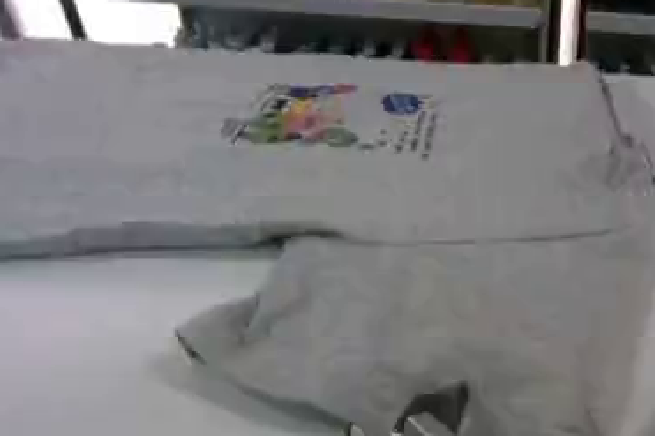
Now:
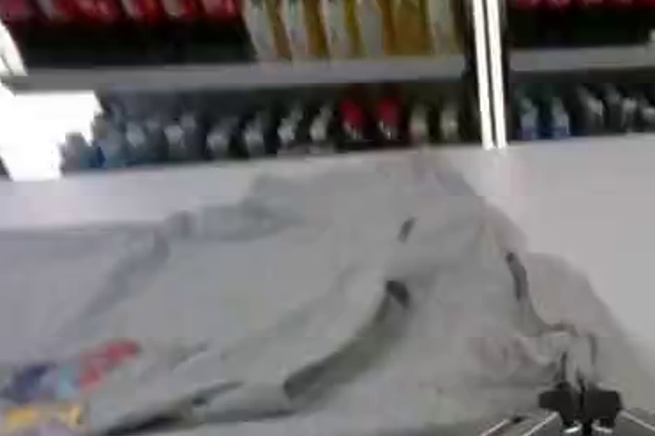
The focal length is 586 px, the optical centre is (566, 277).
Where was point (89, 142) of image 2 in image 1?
[170, 53]
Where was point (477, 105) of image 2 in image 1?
[548, 57]
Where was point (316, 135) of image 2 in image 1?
hidden
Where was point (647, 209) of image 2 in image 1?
out of view
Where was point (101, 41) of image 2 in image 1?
out of view
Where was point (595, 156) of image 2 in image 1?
out of view
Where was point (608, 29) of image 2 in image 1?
out of view
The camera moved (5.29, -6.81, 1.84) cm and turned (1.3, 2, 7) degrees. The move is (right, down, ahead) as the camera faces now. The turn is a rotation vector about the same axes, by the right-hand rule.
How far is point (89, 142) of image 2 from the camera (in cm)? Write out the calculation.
Match in image 1: (170, 53)
Lens distortion: too large to triangulate
Depth ≈ 130.6 cm
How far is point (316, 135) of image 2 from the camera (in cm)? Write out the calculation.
Match in image 1: hidden, so can't triangulate
Depth ≈ 130.3 cm
